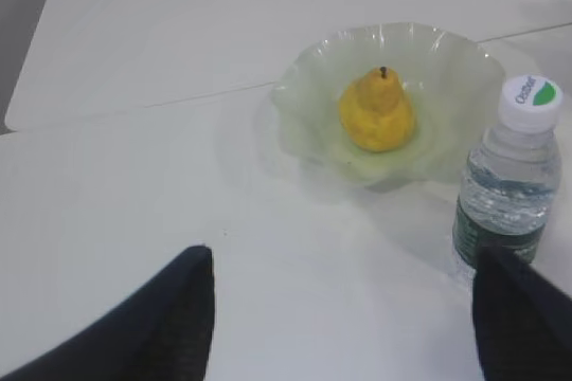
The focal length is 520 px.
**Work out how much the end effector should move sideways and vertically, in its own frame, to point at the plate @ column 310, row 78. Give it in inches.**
1.1 in to the left; 2.1 in down

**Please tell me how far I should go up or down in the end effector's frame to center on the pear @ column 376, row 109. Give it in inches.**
2.5 in down

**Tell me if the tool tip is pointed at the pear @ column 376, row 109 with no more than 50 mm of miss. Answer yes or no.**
No

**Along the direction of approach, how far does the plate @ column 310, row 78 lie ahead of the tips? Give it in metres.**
0.415 m

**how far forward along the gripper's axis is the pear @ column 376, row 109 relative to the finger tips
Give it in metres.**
0.337 m

